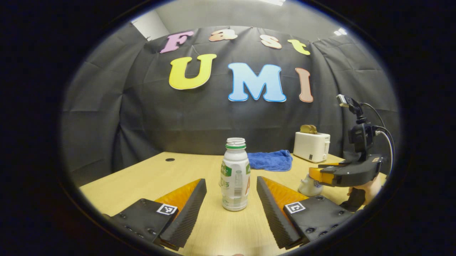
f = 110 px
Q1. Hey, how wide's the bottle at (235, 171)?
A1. The bottle at (235, 171): about 58 mm.

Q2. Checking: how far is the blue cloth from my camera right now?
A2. The camera is 515 mm from the blue cloth.

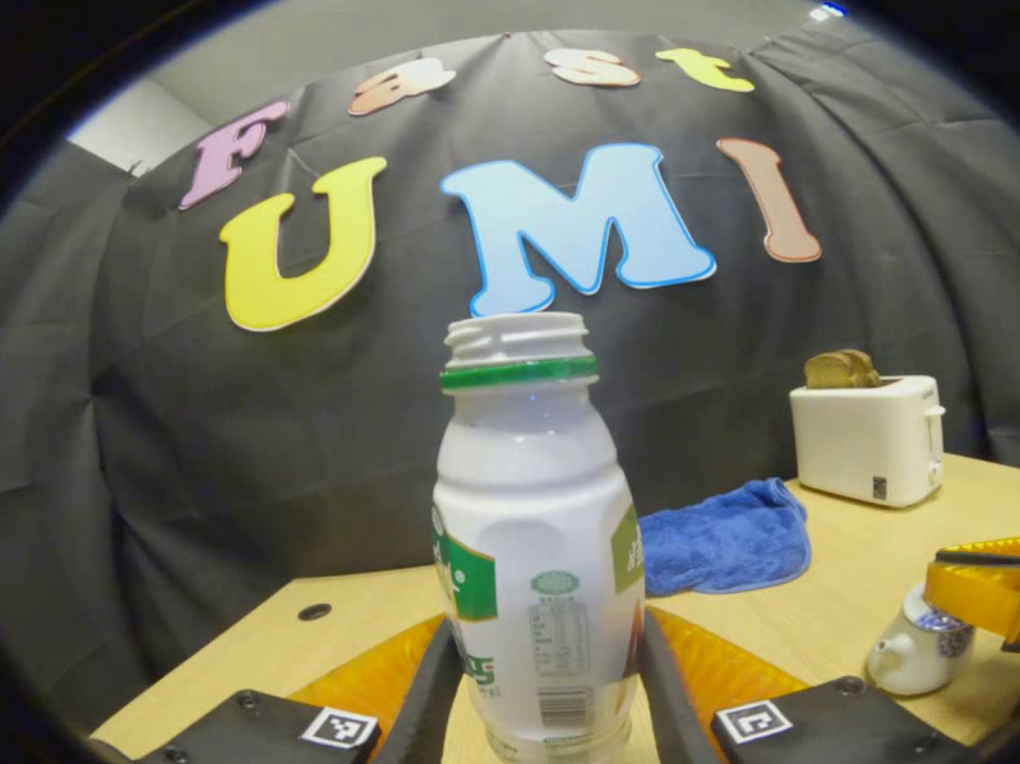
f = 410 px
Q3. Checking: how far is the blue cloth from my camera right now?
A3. The camera is 405 mm from the blue cloth.

